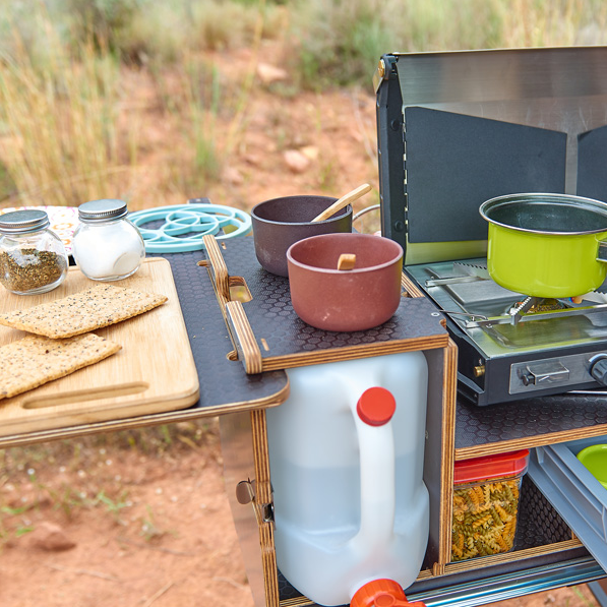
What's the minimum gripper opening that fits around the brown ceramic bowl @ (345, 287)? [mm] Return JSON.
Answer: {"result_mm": 103}
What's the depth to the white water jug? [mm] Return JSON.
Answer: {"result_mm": 973}
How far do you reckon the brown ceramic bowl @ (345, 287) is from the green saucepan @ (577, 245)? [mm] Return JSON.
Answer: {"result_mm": 269}
